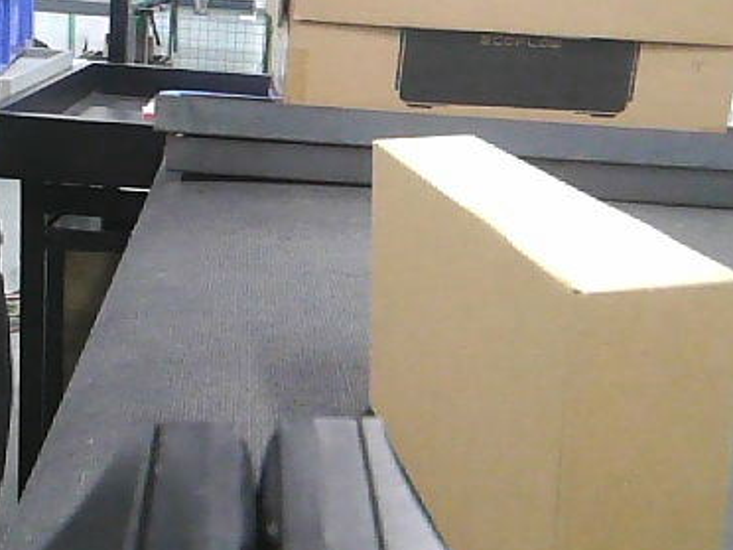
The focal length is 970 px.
Prompt: Judging by depth only, is the point at <464, 480> nearer to the viewer than the package at pixel <548, 407>? (Y/N)
Response: N

Prompt: Could you estimate how far the point at <81, 276> is from the camera? I need it in cm. Tell me briefly.
Response: Its depth is about 155.8 cm.

Prompt: Depth ordering question: the point at <152, 156> in front of the point at <333, 533> relative to the camera? (Y/N)
Response: N

Prompt: Camera distance of the point at <44, 178>? I need it in cm. Tell me briefly.
Response: Somewhere near 141.3 cm.

Prompt: Check: the point at <570, 113> nearer than 60 cm to camera? (Y/N)
Response: N

Prompt: Depth reading at the point at <276, 215>? I need it in cm. Tell me briefly.
Response: 88.5 cm.

